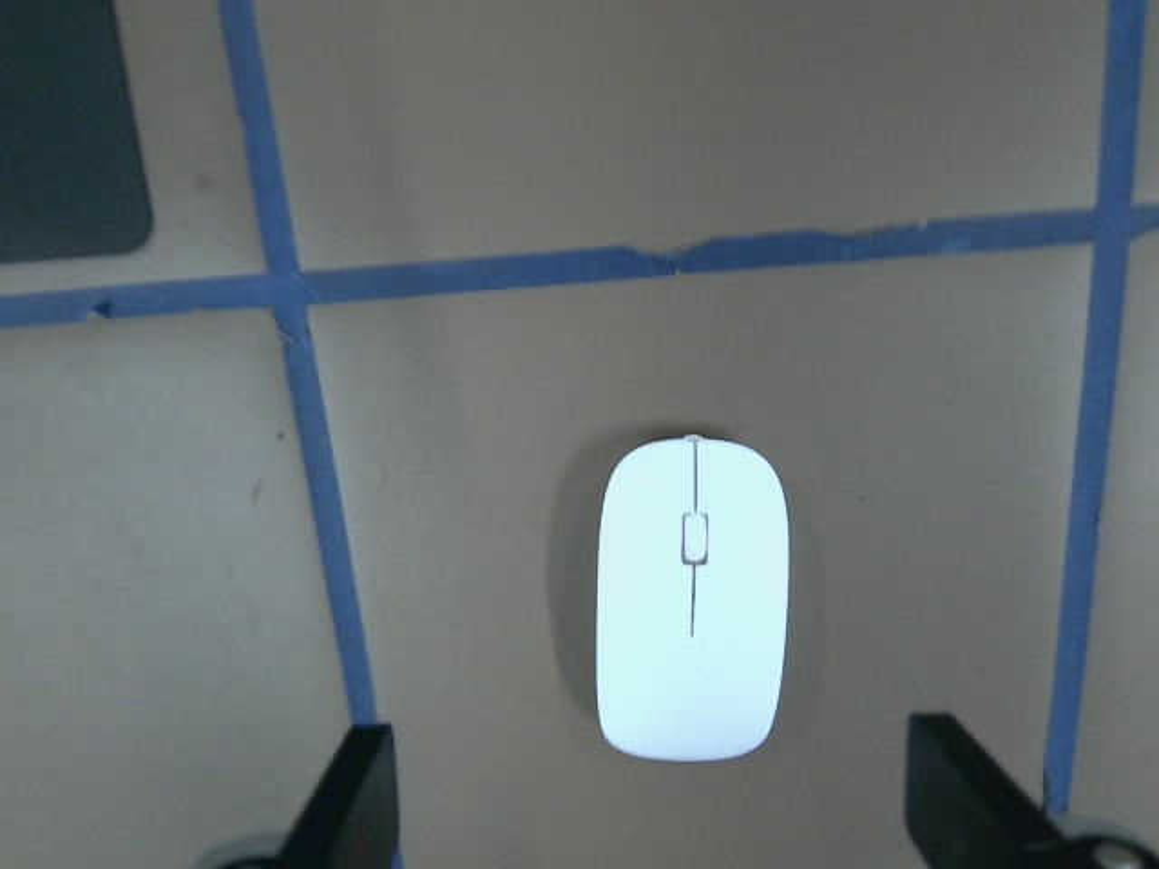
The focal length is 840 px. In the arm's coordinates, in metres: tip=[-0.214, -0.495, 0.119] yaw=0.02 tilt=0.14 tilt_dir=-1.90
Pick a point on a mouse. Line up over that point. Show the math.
Mouse: pixel (692, 600)
Going straight down, the gripper lands at: (638, 551)
Gap right in the image ≈ 0.016 m
Gap up in the image ≈ -0.015 m
Image right, in the arm's axes = (cos(yaw), sin(yaw)) = (cos(0.02), sin(0.02)) = (1.000, 0.020)
Image up, in the arm's axes = (-sin(yaw), cos(yaw)) = (-0.020, 1.000)
Move = gap right × image right + gap up × image up = 0.016 × (1.000, 0.020) + (-0.015) × (-0.020, 1.000) = (0.016, -0.015) m
New position = tip + move = (-0.214, -0.495) + (0.016, -0.015) = (-0.198, -0.510) m
Length of the move = √(0.016² + (-0.015)²) = 0.022 m
Lined up already (within 0.02 m)? 0.022 ≥ 0.02, so no
